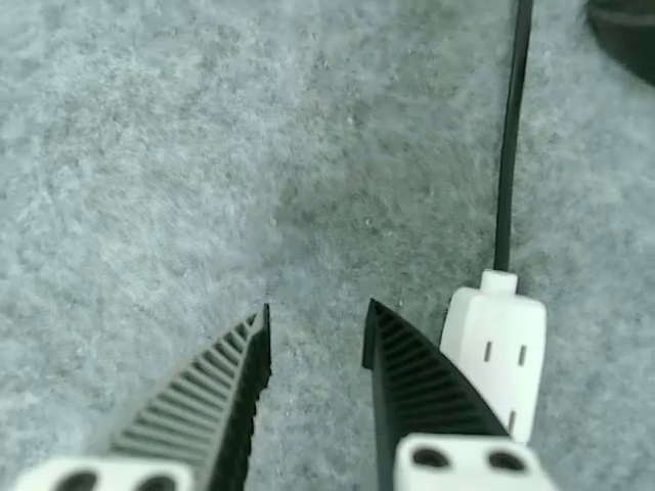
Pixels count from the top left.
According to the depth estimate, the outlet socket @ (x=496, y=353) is 14.7 cm from the camera.
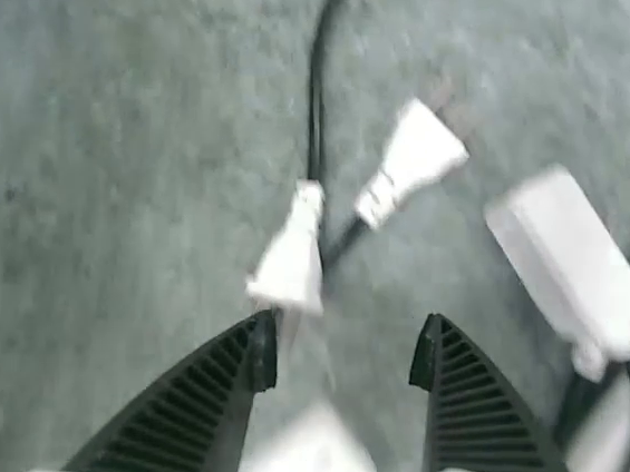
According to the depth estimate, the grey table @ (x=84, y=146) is 16.5 cm from the camera.
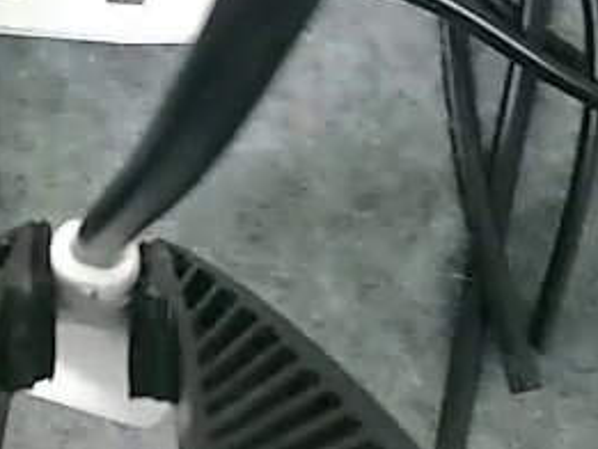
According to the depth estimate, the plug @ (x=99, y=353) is 13.0 cm from the camera.
